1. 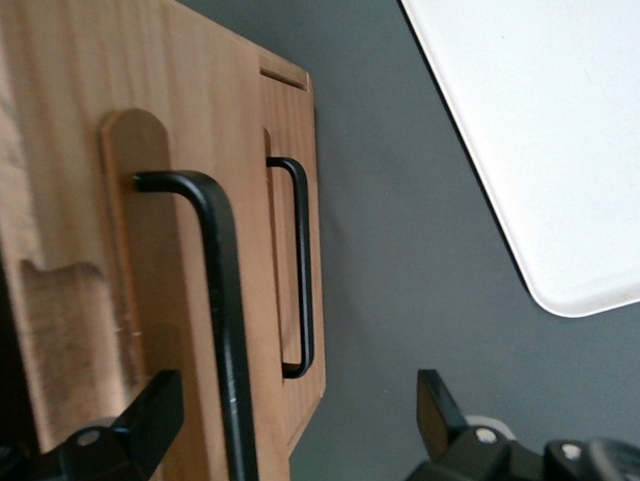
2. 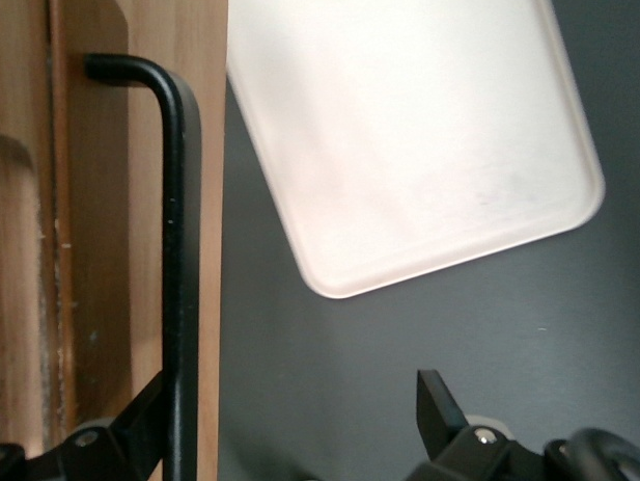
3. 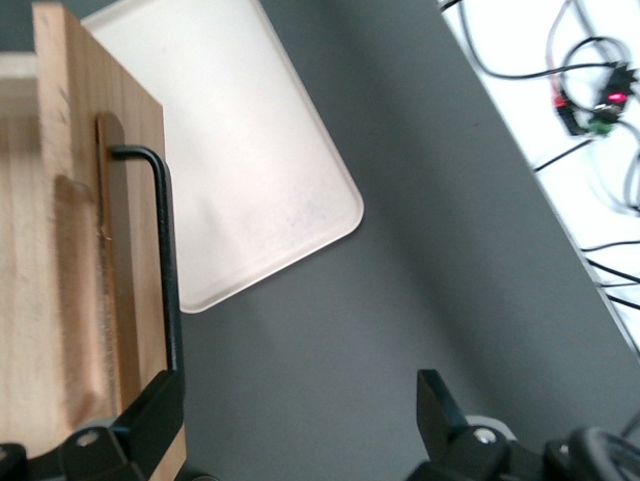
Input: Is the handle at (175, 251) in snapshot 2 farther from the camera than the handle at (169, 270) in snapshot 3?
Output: No
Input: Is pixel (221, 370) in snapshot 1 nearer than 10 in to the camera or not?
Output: Yes
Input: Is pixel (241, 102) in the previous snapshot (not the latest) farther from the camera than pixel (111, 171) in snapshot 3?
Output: Yes
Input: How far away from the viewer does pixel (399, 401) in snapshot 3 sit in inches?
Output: 20 in
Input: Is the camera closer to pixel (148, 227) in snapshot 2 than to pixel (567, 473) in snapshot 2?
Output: No
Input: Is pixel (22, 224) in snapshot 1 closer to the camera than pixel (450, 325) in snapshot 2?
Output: Yes
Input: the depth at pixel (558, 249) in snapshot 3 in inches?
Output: 20 in
